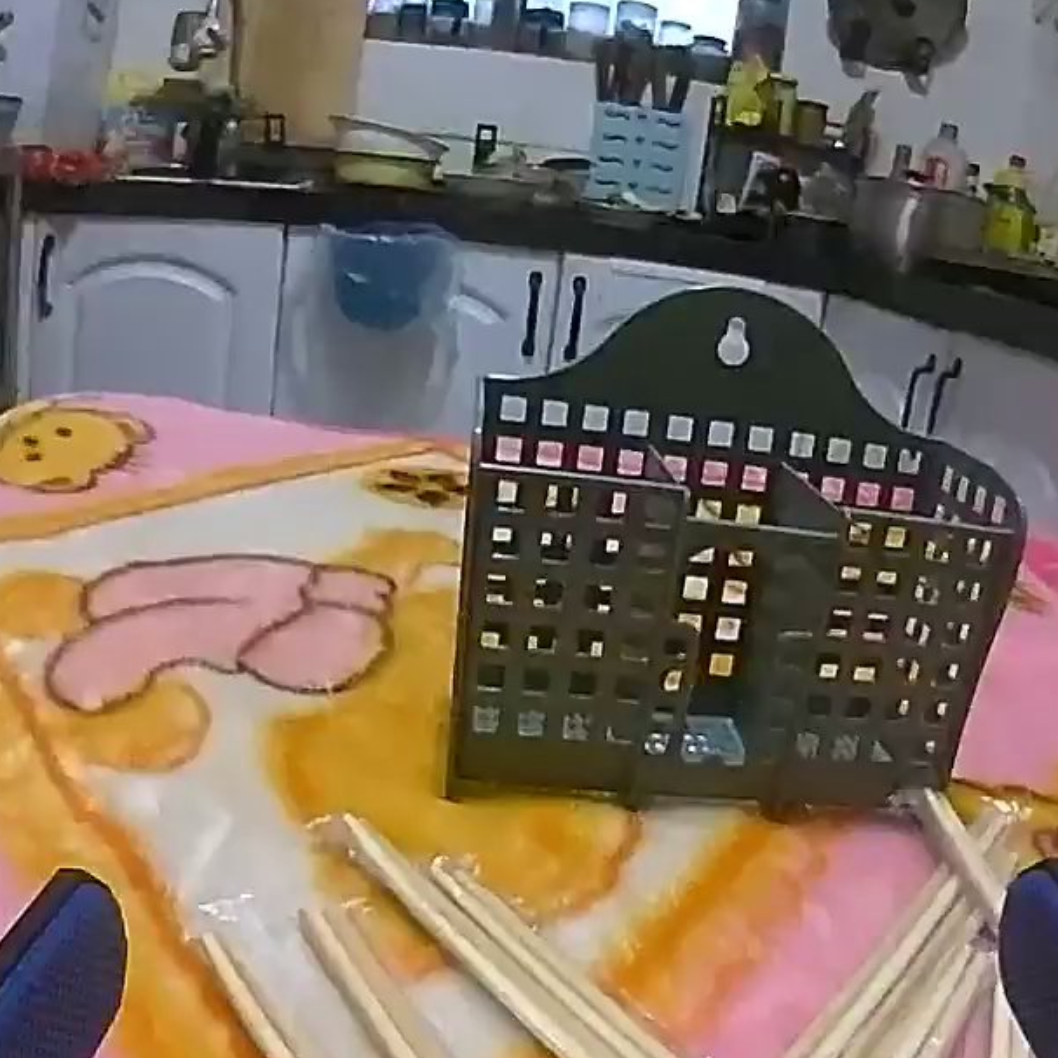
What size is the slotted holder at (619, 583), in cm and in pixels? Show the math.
Real span ~ 17.5 cm
Edges: (730, 799), (753, 292)
Apparent span = sqrt((753 - 730)**2 + (799 - 292)**2) = 508 px
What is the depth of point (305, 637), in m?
0.434
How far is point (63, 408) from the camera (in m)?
0.715
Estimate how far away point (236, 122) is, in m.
1.794
